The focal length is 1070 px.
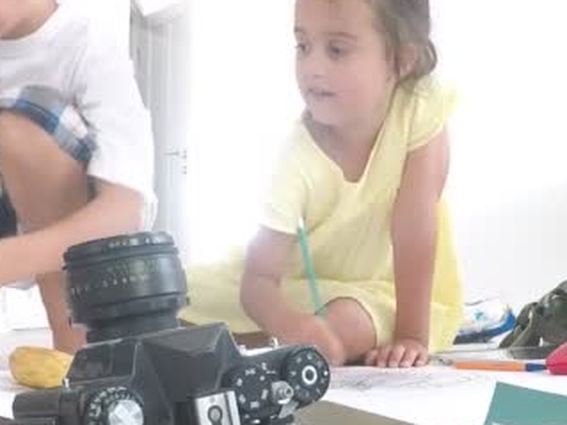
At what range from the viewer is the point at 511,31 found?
256 centimetres

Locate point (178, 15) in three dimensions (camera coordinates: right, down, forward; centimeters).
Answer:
(-26, -48, 263)

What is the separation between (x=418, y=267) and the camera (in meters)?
1.28

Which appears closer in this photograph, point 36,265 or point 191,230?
point 36,265

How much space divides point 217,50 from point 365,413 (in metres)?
2.19

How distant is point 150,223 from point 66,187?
0.11 meters

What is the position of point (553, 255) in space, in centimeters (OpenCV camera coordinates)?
(64, 10, 252)

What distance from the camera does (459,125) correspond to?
2.54 m

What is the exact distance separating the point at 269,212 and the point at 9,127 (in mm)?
338

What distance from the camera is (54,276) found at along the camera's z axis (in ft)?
4.08

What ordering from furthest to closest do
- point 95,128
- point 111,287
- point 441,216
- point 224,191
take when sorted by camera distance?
point 224,191
point 441,216
point 95,128
point 111,287

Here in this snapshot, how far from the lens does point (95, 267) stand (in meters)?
0.50

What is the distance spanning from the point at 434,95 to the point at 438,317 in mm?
337

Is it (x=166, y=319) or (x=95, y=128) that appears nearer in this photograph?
(x=166, y=319)

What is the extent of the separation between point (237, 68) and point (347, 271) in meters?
1.29

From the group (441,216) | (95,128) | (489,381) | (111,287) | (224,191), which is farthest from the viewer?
(224,191)

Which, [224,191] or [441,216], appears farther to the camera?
[224,191]

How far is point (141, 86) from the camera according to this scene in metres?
2.55

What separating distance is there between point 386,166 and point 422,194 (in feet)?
0.21

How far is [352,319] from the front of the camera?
131 centimetres

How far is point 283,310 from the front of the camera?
1268 millimetres

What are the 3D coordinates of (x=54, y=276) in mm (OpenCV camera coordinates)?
(-265, 74, 1243)

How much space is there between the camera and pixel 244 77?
2.65 meters
